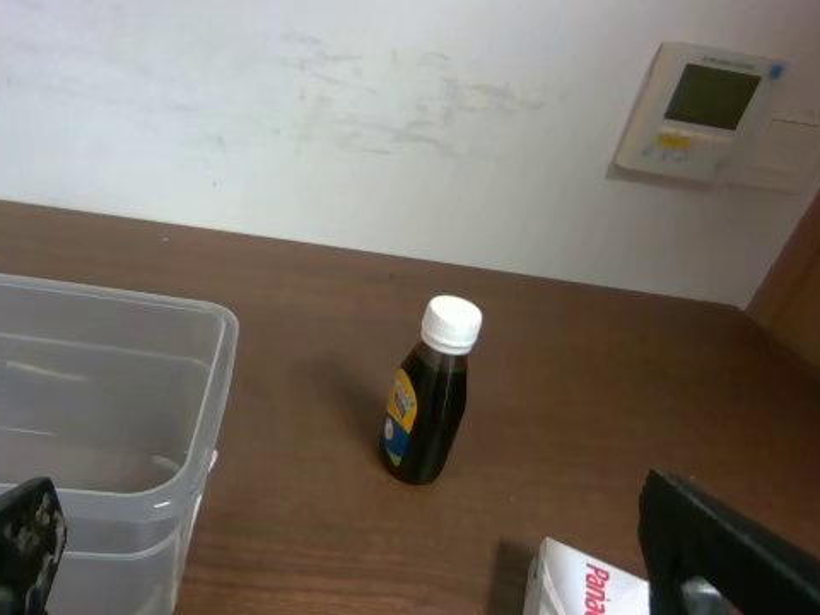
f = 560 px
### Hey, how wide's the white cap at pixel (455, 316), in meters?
Maybe 0.029 meters.

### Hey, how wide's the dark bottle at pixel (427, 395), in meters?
Maybe 0.040 meters.

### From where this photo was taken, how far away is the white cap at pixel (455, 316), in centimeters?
Roughly 29.4 centimeters from the viewpoint.

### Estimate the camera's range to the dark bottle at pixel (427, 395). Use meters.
It's 0.308 meters away.

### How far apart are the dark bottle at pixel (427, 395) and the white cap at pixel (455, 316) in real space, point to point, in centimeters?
Roughly 4.8 centimeters.

